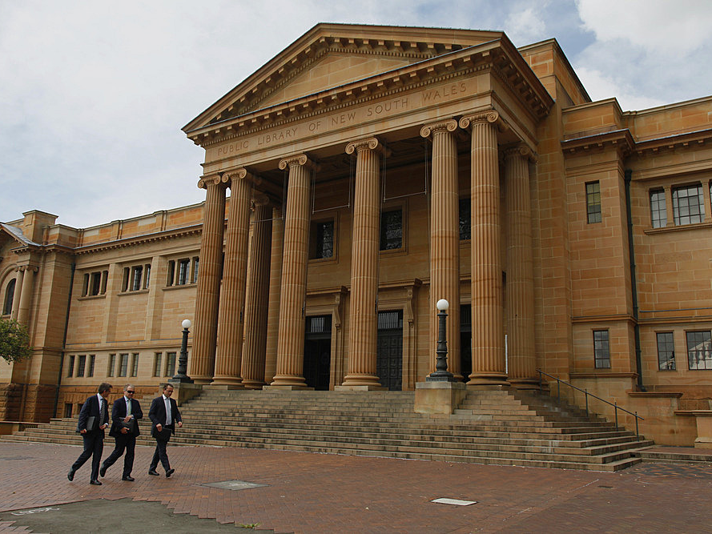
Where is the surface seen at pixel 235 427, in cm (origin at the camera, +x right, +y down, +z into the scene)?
(-408, 541, 2181)

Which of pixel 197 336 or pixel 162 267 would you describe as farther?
pixel 162 267

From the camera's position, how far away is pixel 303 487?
11.5m

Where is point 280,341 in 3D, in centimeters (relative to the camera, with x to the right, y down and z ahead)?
(-306, 302, 2619)

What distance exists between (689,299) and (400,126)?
12764mm

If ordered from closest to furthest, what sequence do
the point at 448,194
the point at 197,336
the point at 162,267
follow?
1. the point at 448,194
2. the point at 197,336
3. the point at 162,267

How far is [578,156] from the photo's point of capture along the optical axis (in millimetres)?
26294

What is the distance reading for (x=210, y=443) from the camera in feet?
68.1

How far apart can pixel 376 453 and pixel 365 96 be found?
14.7m

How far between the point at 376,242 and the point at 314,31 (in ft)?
33.2

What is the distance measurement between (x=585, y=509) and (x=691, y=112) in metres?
21.3

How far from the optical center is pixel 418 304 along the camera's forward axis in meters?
28.9

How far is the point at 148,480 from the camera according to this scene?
1216cm

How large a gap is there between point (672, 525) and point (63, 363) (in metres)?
46.5

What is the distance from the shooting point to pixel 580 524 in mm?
8428

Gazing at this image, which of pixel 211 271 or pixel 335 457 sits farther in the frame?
pixel 211 271

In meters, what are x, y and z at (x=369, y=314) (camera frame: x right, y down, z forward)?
(0.51, 1.77, 24.20)

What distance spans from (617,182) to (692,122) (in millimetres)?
3933

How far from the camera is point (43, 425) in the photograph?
25538mm

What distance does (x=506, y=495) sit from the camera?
1082cm

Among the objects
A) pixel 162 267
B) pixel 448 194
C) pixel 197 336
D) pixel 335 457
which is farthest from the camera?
pixel 162 267

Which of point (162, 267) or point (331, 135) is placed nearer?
point (331, 135)

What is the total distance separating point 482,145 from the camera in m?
23.1
